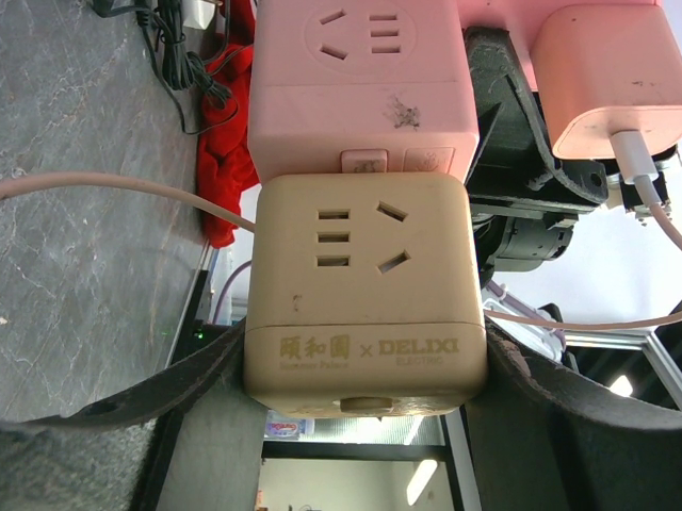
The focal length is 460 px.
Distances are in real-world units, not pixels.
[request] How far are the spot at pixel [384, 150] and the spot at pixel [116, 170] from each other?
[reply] Roughly 20 cm in a straight line.
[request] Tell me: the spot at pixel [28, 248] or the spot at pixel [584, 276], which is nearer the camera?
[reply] I'd say the spot at pixel [28, 248].
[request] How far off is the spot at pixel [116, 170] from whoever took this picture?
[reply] The camera is 27 cm from the spot at pixel [116, 170].
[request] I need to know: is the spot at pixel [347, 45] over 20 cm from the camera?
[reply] No
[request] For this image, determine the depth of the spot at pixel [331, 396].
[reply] Looks like 10 cm.
